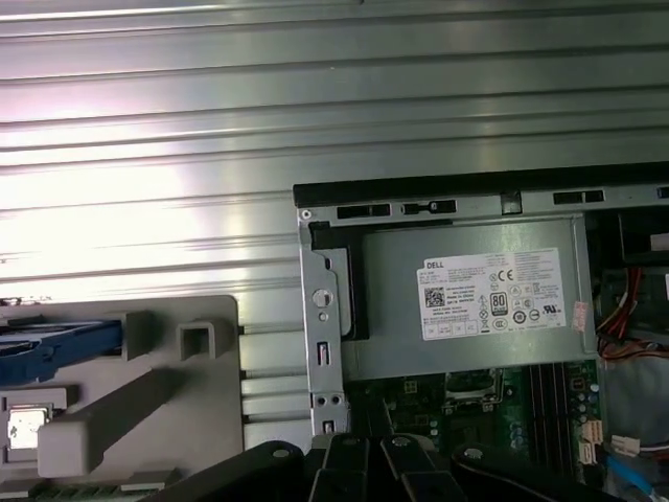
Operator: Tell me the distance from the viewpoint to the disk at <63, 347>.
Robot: The disk at <63, 347> appears at a camera distance of 254 mm.
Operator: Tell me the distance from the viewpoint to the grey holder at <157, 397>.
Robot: The grey holder at <157, 397> appears at a camera distance of 339 mm.
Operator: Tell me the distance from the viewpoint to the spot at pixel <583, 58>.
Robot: The spot at pixel <583, 58> appears at a camera distance of 391 mm.
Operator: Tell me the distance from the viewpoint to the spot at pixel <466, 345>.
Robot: The spot at pixel <466, 345> appears at a camera distance of 217 mm.
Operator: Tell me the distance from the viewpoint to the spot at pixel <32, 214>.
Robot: The spot at pixel <32, 214> appears at a camera distance of 371 mm.
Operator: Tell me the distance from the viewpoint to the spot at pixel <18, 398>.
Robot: The spot at pixel <18, 398> appears at a camera distance of 346 mm.
